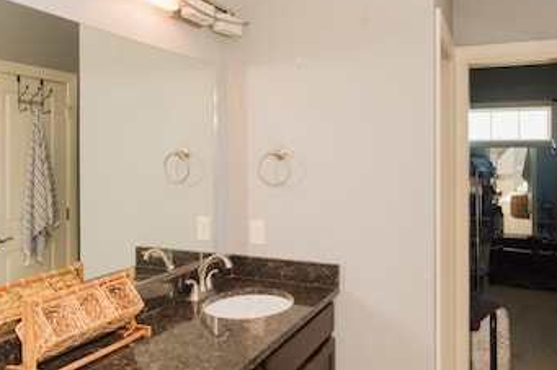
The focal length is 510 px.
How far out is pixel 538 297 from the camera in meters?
5.66

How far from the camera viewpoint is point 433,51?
216 cm

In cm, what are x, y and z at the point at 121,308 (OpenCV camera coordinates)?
(-50, 40, 163)

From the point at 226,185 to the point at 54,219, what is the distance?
102 cm

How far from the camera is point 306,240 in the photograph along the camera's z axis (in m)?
2.40

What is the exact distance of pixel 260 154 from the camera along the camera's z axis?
249cm

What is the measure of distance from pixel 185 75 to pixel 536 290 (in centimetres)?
514

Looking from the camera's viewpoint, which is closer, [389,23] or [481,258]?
[389,23]

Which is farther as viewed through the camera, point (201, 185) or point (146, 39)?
point (201, 185)

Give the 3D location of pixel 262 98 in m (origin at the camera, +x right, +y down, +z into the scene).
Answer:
(-0.08, -0.42, 2.48)

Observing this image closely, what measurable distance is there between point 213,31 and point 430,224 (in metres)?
1.31

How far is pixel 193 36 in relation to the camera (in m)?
2.29

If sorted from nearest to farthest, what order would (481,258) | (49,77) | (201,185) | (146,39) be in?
1. (49,77)
2. (146,39)
3. (201,185)
4. (481,258)

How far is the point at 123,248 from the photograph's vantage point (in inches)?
75.8

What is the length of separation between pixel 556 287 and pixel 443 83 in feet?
12.7

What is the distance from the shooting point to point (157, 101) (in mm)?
2173

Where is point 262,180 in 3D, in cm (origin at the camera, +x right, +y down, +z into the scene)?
(-8, -2, 249)

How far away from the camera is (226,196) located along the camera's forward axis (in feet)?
8.29

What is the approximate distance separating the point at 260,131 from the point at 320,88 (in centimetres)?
36

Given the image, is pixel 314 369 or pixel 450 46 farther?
pixel 450 46

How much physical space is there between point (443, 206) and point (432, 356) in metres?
1.09

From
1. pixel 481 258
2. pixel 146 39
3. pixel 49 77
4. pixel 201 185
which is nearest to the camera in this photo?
pixel 49 77

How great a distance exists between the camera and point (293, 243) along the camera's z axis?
7.95ft
